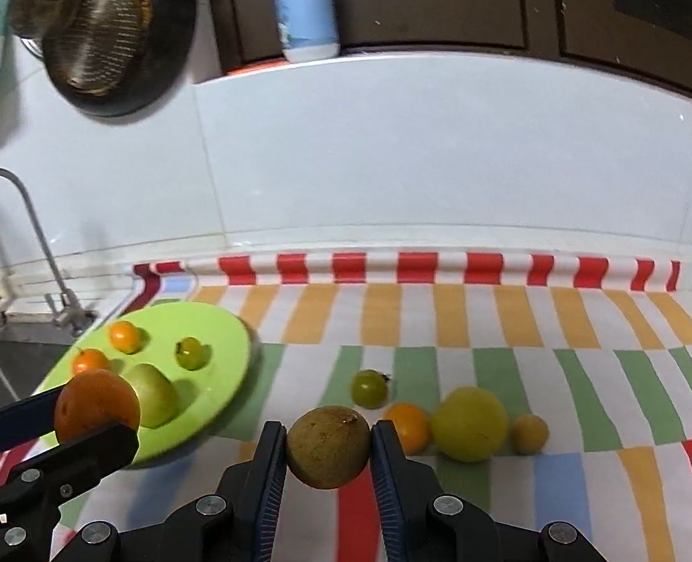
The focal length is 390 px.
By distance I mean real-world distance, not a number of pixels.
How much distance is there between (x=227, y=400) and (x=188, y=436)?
4.2 cm

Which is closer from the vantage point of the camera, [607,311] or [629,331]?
[629,331]

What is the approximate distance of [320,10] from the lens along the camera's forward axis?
12.92 inches

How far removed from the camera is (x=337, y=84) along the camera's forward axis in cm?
35.6

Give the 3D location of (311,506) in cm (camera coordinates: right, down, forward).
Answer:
(-2.0, 13.8, 21.0)

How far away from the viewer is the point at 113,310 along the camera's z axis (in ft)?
1.47

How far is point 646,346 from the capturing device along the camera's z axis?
0.987 ft

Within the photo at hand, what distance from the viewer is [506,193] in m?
0.39

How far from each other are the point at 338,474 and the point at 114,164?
48.4 centimetres

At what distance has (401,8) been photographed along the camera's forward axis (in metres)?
0.36

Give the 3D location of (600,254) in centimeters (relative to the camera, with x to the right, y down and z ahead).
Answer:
(29.5, -3.9, 38.3)

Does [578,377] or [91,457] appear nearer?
[91,457]

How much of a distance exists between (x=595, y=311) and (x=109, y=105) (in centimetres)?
58.7

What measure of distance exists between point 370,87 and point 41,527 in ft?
1.32

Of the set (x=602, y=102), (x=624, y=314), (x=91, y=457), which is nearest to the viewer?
(x=91, y=457)

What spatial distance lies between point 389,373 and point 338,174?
0.22 m

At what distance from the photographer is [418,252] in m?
0.41

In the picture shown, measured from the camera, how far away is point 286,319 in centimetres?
39.3

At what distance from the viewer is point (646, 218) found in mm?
365

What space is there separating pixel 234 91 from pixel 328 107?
0.10 m

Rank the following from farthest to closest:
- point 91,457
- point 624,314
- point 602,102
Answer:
point 624,314 > point 602,102 > point 91,457

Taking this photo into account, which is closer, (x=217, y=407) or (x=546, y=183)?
(x=217, y=407)

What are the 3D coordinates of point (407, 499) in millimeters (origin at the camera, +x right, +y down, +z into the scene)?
(15, 50, 78)
